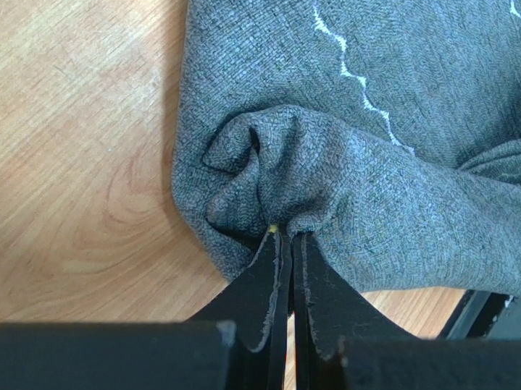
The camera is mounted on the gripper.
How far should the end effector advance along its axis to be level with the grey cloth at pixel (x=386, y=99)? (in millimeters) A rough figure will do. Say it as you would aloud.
Sixty-three millimetres

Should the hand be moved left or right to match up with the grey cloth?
Right

